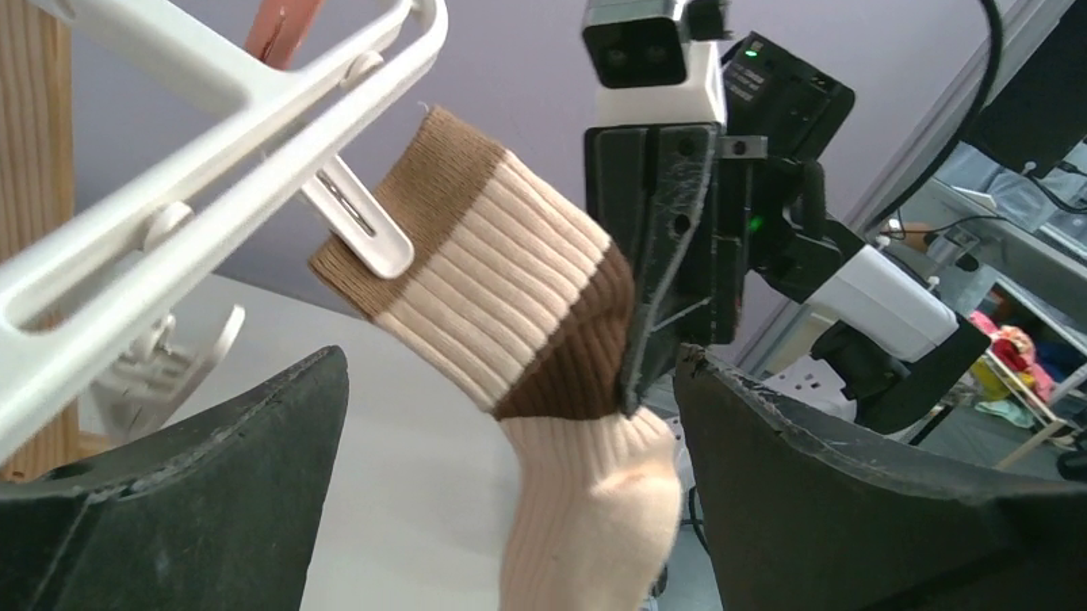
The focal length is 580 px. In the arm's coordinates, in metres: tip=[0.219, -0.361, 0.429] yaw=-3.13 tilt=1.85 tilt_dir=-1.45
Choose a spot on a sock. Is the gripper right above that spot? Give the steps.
Sock: pixel (578, 562)
Going straight down, the gripper lands: below the picture
Offset right in the picture: about 0.068 m
Offset up in the picture: about 0.020 m
Picture right, in the arm's axes = (cos(yaw), sin(yaw)) = (cos(-3.13), sin(-3.13)) = (-1.000, -0.012)
Picture up, in the arm's axes = (-sin(yaw), cos(yaw)) = (0.012, -1.000)
Move = offset right * picture right + offset up * picture up = 0.068 * (-1.000, -0.012) + 0.020 * (0.012, -1.000) = (-0.068, -0.021) m
Goal = tip + move = (0.219, -0.361) + (-0.068, -0.021) = (0.151, -0.382) m
Length of the move = sqrt((-0.068)^2 + (-0.021)^2) = 0.071 m
Lined up (within 0.02 m)? 0.071 >= 0.02, so no
